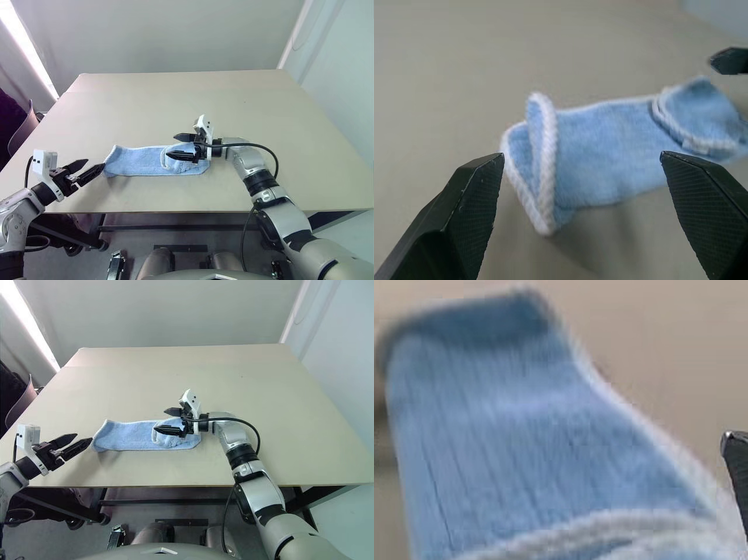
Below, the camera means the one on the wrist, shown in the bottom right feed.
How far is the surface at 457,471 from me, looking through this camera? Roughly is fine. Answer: Estimated at 21 cm.
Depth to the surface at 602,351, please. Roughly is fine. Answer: The surface at 602,351 sits about 30 cm away.
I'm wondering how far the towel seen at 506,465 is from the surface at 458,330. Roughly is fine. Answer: That's roughly 10 cm.
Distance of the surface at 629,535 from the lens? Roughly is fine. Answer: It's roughly 15 cm from the lens.
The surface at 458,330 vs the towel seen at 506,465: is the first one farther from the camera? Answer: yes
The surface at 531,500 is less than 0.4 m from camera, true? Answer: yes
